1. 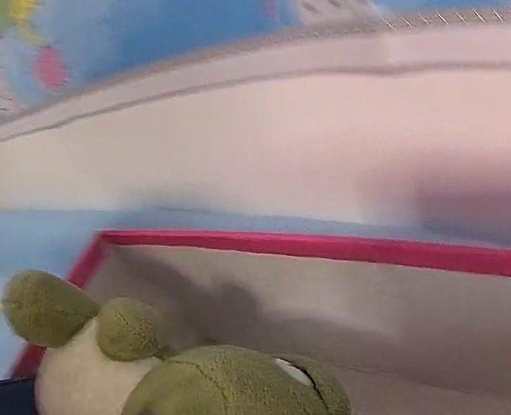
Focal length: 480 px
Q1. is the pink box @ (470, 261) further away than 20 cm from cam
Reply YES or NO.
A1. NO

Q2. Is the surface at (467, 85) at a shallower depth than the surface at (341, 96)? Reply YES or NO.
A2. YES

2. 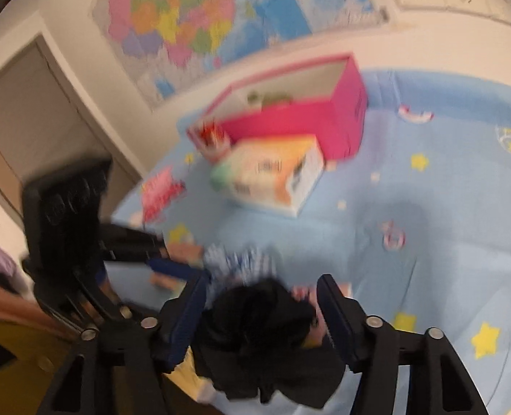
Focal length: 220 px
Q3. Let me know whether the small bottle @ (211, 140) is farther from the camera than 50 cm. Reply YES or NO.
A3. NO

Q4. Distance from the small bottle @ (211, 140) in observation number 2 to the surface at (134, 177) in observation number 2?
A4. 143.7 cm

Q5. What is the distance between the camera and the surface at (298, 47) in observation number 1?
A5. 17.3 cm

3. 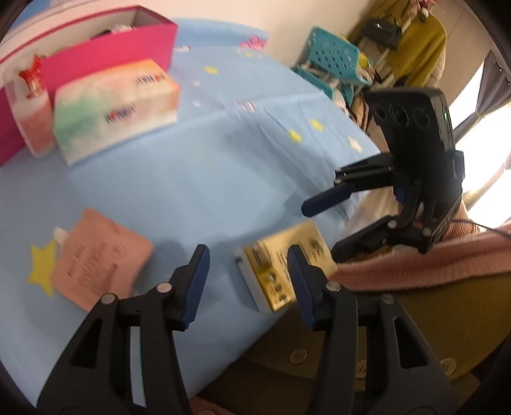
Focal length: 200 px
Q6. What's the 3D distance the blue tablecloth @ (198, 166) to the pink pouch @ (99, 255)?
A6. 11.9 cm

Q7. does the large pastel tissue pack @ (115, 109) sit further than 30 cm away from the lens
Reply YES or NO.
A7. NO

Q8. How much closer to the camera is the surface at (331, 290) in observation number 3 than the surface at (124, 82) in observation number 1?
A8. 16.7 cm

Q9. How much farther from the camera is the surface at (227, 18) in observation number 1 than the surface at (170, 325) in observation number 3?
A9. 11.7 cm

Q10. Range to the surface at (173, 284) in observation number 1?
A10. 21.8 cm

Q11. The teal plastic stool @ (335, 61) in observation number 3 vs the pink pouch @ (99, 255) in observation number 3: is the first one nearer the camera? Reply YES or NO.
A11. NO

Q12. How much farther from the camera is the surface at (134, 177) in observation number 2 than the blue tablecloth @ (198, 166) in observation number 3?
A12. 129.3 cm

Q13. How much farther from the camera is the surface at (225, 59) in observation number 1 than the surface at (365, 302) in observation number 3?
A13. 13.0 cm

